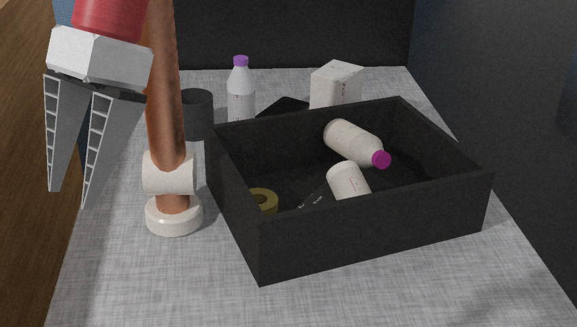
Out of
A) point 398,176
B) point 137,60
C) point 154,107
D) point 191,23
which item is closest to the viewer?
point 137,60

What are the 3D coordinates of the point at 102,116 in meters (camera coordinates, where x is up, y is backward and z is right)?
(0.032, -0.414, -0.126)

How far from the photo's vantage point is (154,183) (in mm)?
953

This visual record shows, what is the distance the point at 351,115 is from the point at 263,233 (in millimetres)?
402

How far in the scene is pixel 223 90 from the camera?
1.49 metres

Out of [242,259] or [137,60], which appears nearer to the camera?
[137,60]

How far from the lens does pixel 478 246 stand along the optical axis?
1003 millimetres

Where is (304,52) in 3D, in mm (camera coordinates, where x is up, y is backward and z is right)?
(294, -1619, 42)

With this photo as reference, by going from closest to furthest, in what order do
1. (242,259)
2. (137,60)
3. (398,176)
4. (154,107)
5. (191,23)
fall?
(137,60) → (154,107) → (242,259) → (398,176) → (191,23)

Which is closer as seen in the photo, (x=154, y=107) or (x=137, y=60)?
(x=137, y=60)

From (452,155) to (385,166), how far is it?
13.1 centimetres

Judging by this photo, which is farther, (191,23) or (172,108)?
(191,23)

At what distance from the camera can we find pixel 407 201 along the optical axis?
932 mm

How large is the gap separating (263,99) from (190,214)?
52.5 centimetres

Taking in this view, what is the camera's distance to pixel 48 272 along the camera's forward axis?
136.0 cm

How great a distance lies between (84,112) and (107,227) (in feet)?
1.94

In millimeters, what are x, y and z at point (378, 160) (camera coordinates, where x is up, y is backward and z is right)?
(5, -1002, 148)

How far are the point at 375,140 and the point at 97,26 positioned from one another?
0.68m

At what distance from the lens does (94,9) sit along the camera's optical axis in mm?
410

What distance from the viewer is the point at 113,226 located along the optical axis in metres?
1.02

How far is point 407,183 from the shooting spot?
1152 millimetres

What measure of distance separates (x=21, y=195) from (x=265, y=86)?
0.62m

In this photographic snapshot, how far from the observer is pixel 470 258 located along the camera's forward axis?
3.201 feet
